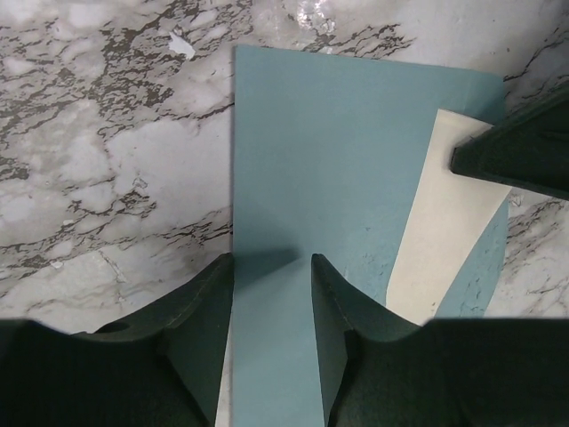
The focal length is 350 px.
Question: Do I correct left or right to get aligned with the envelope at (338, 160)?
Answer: The envelope at (338, 160)? right.

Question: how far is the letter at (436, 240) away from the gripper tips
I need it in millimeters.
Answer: Around 96mm to the letter at (436, 240).

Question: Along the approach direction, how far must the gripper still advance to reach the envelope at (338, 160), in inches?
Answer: 1.4in along the approach axis.

